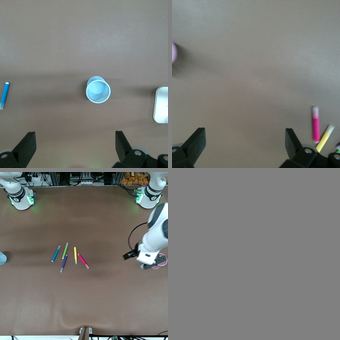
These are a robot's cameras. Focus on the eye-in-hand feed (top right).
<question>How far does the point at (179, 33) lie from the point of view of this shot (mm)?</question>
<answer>347 mm</answer>
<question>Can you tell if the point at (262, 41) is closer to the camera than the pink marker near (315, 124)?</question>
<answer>yes</answer>
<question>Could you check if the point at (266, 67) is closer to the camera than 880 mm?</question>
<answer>yes</answer>
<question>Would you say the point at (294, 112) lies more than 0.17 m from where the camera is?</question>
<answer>yes</answer>
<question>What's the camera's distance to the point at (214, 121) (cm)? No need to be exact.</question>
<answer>43 cm</answer>
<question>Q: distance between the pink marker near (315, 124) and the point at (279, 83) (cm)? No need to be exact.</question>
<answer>18 cm</answer>
